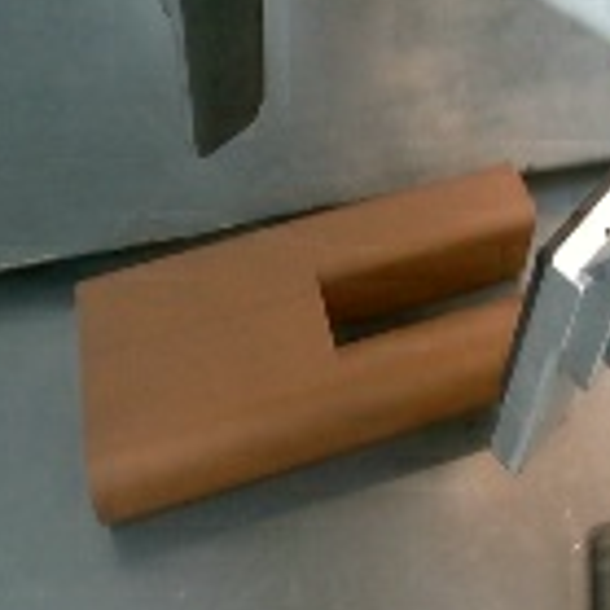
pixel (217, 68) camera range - 6.8 inches
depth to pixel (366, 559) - 7.7 inches
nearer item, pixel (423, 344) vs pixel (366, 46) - Pixel (423, 344)
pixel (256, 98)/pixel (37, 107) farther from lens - Pixel (37, 107)
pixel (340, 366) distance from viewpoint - 7.9 inches
